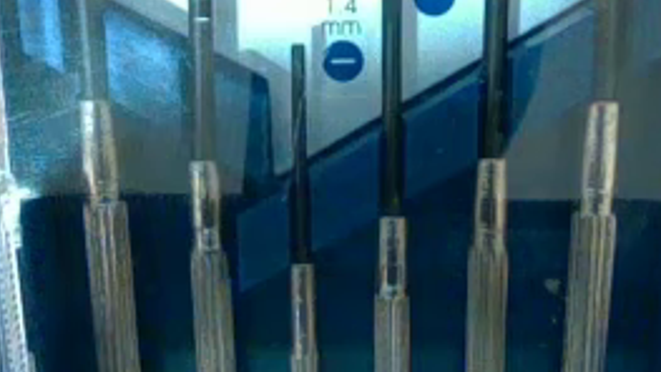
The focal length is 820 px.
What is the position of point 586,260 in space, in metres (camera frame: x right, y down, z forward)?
(0.029, 0.008, 0.090)

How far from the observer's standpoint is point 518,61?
8.7 cm

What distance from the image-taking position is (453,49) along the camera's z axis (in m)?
0.09

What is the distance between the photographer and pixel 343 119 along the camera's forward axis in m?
0.09

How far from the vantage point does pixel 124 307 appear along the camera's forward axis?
0.306ft

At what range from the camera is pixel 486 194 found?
0.09 metres

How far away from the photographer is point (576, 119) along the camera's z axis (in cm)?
8.8

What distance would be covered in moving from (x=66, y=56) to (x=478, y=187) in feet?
0.15

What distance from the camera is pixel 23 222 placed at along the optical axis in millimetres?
92

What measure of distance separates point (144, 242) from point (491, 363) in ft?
0.14

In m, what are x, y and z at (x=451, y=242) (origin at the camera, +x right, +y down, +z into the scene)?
(0.013, 0.006, 0.090)

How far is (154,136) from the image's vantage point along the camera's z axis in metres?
0.09

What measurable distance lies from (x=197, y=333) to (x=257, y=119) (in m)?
0.03

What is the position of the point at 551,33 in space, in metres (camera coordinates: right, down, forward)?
(0.024, -0.016, 0.086)

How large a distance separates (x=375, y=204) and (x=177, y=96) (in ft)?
0.08

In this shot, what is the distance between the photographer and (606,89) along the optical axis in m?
0.09
